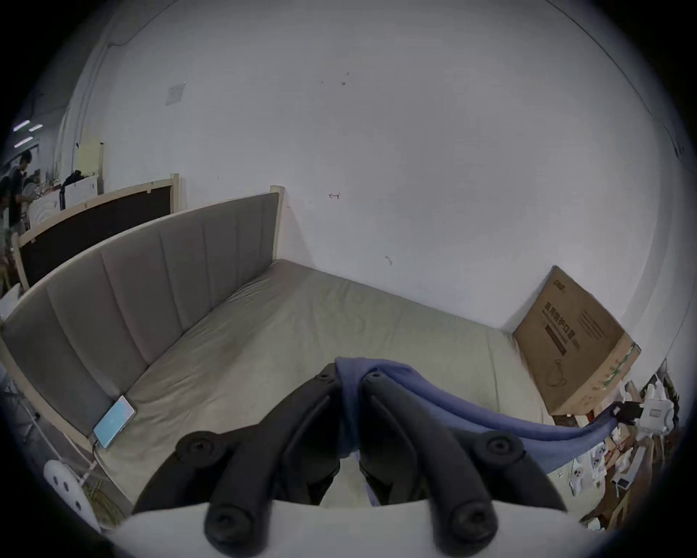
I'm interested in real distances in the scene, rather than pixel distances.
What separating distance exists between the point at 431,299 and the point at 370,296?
33.8cm

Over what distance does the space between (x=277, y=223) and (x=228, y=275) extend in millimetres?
396

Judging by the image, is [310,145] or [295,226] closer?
[310,145]

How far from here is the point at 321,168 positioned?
33.42 inches

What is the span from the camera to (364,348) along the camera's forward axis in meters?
0.680

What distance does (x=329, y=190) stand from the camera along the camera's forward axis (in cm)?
89.1

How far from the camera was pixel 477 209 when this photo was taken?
0.785 meters

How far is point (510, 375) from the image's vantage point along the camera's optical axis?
0.676 meters

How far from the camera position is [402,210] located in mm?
869

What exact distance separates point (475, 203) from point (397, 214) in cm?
36.8

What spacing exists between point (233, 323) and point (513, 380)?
116.0 cm

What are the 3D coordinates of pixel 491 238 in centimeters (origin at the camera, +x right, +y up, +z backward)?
(68.0, 19.6, -82.3)

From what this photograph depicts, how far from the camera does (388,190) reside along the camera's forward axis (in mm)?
841

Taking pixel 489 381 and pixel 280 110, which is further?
pixel 280 110

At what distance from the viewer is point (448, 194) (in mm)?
788

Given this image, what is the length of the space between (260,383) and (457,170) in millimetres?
1058

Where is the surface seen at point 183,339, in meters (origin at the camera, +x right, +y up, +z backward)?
(-0.512, -0.185, -0.487)

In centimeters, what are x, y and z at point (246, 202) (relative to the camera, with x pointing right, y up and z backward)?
(-38.2, 28.8, -67.5)

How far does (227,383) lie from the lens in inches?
17.12

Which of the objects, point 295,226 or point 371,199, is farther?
point 295,226

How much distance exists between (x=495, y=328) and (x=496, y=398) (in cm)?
56.0
